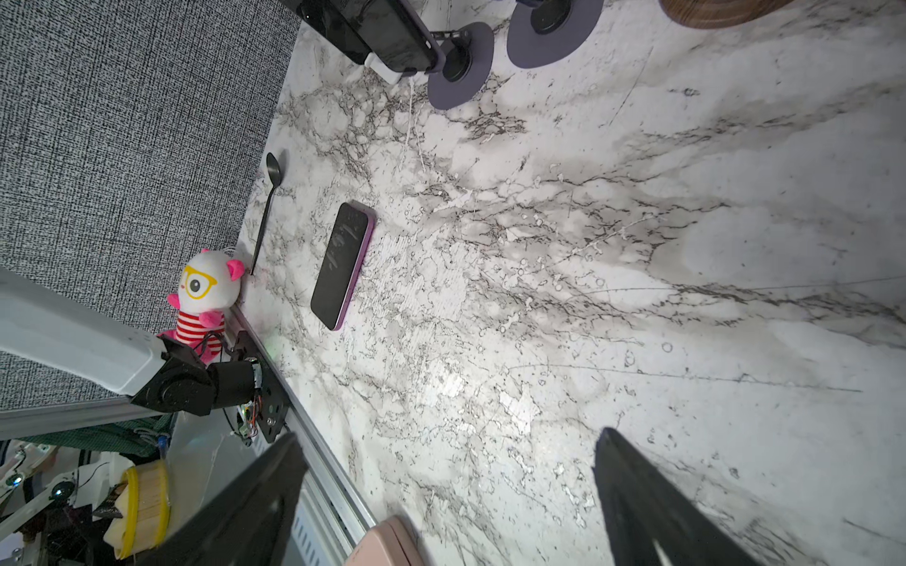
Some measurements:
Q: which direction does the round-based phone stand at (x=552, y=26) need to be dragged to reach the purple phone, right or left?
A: Left
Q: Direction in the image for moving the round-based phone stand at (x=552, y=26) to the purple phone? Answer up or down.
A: Down
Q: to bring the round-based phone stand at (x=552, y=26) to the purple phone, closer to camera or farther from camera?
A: Farther
